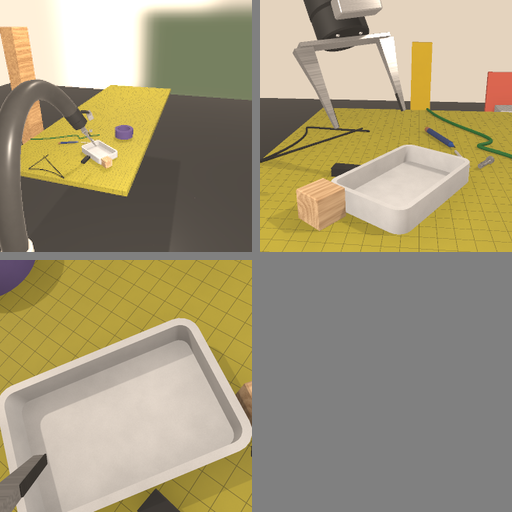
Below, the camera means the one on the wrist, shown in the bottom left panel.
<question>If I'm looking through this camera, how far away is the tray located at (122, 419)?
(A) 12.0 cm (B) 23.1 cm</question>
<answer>B</answer>
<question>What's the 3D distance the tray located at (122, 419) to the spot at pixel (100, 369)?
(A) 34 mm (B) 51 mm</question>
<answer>B</answer>
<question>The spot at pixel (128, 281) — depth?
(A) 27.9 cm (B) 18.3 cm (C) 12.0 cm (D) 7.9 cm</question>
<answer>A</answer>
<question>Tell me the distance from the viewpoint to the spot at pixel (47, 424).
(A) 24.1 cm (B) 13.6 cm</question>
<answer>A</answer>
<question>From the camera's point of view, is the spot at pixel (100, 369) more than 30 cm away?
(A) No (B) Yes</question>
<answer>A</answer>
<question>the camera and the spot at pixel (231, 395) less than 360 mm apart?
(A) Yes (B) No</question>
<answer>A</answer>
